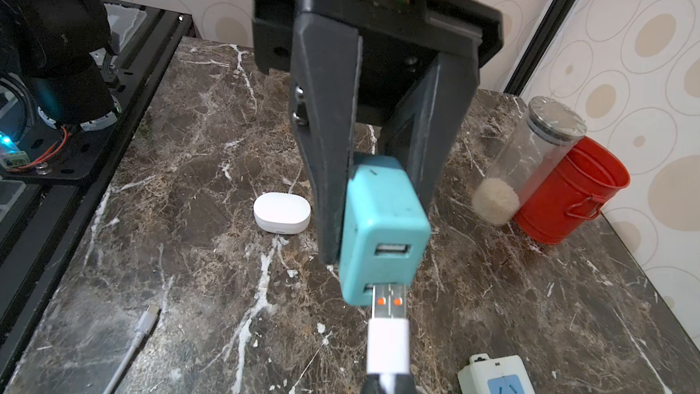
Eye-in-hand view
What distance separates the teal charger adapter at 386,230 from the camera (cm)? Depth: 9.3 centimeters.
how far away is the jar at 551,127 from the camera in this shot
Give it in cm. I'd estimate 31.4 centimeters.
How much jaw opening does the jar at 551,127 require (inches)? roughly 2.4 inches
